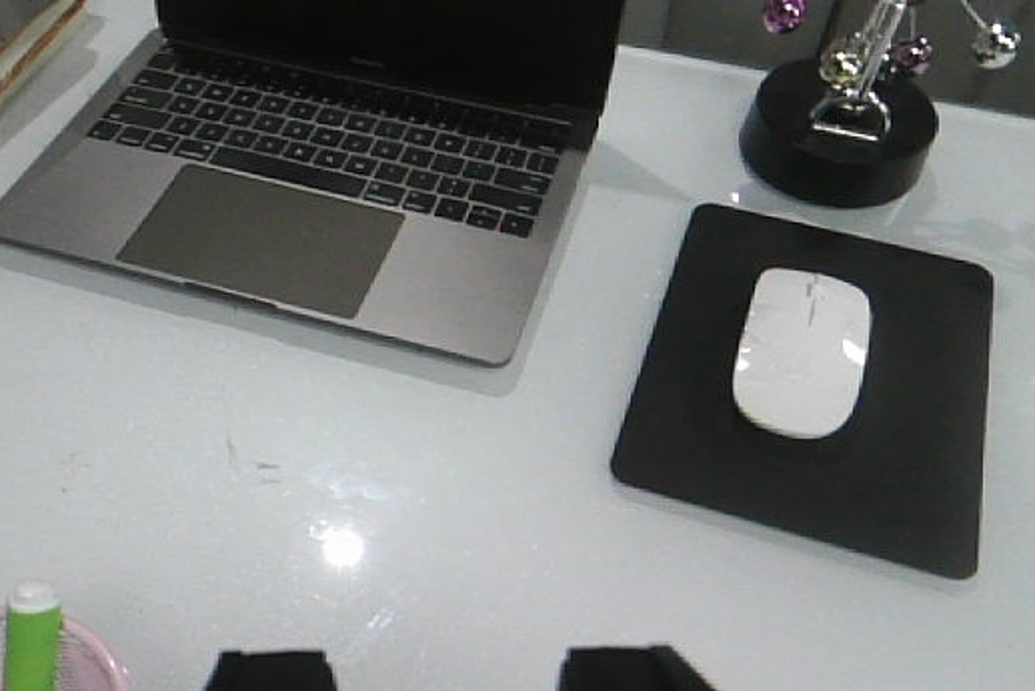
> Looking at this photo, is the green marker or the white mouse farther from where the picture was taken?
1. the white mouse
2. the green marker
1
> I need the width of the white mouse.
1. 56 mm
2. 150 mm
3. 92 mm
1
